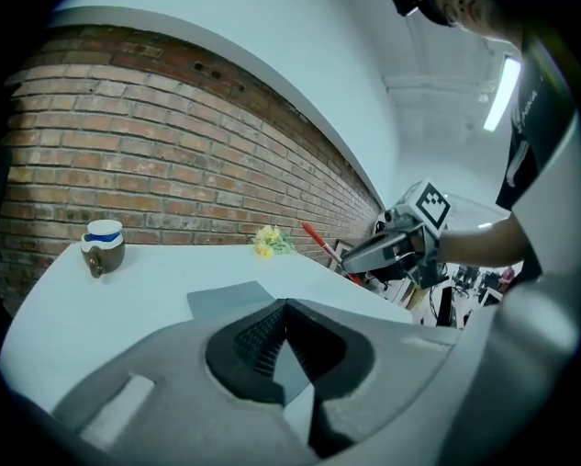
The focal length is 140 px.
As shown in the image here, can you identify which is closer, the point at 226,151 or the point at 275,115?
the point at 226,151

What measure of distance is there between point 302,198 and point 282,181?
0.196 metres

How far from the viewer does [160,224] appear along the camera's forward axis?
0.378 meters

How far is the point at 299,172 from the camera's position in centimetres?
76.2

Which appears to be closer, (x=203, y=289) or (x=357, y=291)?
(x=203, y=289)

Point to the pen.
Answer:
[316,237]

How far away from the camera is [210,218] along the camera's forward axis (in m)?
0.508

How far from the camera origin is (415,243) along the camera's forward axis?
163mm

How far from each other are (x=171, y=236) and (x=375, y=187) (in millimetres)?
1881

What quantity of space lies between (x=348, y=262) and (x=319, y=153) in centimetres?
84.7

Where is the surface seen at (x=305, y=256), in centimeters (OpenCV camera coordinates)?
(6.4, 10.4, 59.5)

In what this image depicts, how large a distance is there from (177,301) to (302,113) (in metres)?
0.876

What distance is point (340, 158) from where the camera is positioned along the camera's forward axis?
100.9cm

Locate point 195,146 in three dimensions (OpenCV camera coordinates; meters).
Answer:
(-0.333, -0.303, 0.379)

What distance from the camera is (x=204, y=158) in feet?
1.368

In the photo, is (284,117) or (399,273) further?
(284,117)

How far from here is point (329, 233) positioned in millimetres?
1258

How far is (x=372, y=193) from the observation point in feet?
5.594
